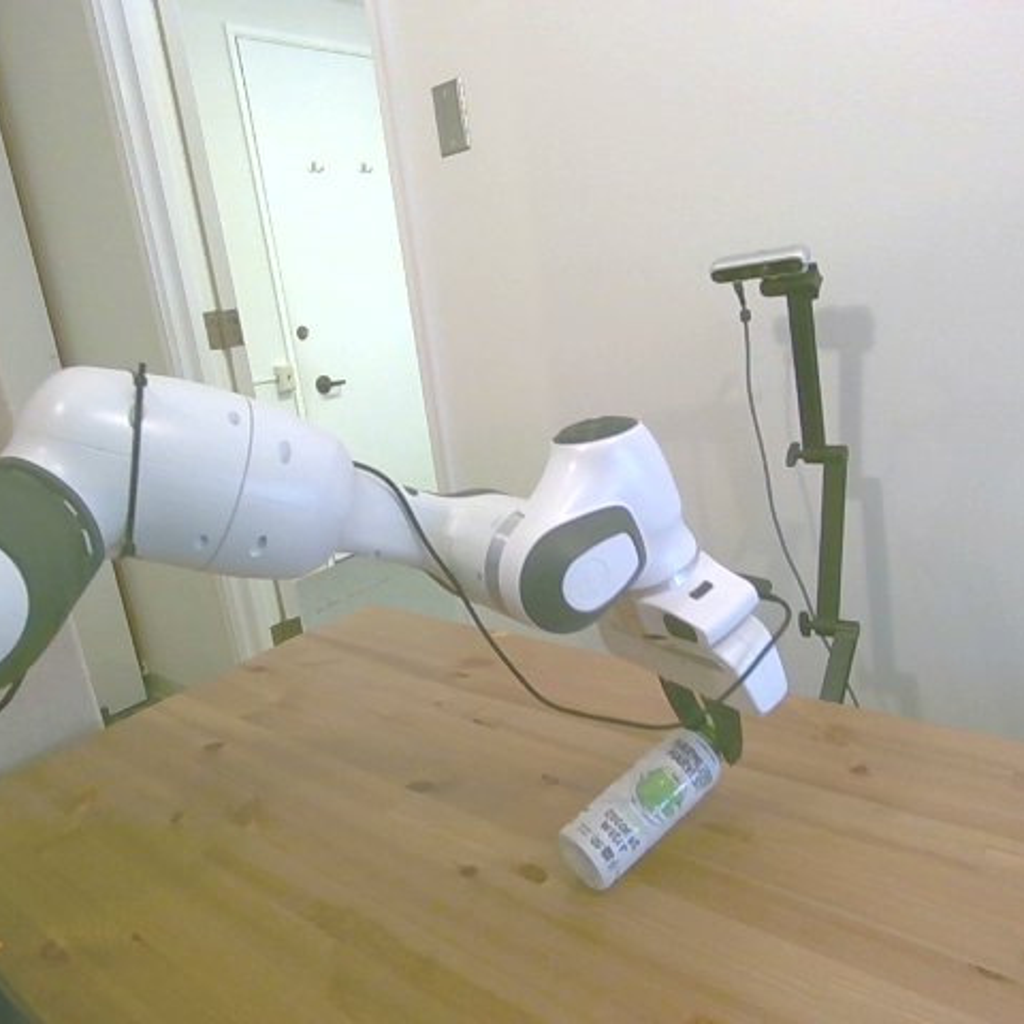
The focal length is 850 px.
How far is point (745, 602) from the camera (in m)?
0.652
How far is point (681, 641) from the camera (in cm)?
67.8
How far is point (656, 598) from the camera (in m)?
0.673
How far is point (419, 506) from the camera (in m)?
0.670
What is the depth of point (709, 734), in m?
0.794
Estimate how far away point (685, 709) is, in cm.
77.8
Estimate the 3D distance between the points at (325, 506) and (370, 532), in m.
0.144
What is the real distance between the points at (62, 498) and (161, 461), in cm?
5.4
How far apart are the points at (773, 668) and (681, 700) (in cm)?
13.5
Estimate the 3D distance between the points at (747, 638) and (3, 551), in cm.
50.6
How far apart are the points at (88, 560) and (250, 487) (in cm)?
9.2
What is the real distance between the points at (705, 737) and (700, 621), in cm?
19.8
